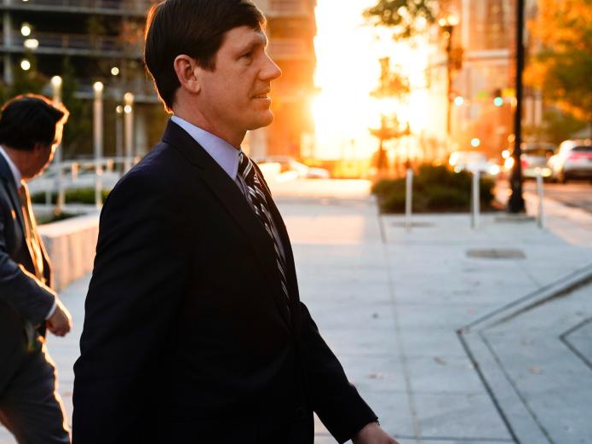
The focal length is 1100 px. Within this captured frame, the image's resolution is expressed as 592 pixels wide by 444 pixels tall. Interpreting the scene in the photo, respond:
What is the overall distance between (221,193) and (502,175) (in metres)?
45.9

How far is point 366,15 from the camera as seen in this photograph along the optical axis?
3316 cm

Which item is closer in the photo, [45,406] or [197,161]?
[197,161]

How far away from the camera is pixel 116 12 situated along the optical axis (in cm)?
7013

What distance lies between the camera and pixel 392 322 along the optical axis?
9637mm

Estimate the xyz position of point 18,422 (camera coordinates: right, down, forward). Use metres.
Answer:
(-1.07, 0.77, 4.19)

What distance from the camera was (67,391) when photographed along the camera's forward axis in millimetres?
7211

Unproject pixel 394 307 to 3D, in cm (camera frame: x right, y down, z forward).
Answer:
(93, 80, 1039)

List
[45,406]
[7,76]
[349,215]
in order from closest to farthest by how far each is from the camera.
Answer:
[45,406], [349,215], [7,76]

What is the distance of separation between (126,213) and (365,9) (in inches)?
1244

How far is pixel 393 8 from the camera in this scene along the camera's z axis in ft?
107

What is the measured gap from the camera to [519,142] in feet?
66.1

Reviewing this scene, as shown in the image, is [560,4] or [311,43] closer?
[560,4]

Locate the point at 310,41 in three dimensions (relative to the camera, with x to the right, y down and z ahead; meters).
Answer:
(1.03, -12.93, 78.92)

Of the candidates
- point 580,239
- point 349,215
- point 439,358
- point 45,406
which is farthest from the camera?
point 349,215

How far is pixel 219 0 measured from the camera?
240 centimetres

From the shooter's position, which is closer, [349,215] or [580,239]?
[580,239]

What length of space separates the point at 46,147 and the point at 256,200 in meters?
2.12

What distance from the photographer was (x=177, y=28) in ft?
7.87

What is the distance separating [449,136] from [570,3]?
2257 cm

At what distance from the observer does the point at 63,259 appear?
11382 mm

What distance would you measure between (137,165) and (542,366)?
6.03 metres

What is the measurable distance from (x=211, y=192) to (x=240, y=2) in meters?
0.44
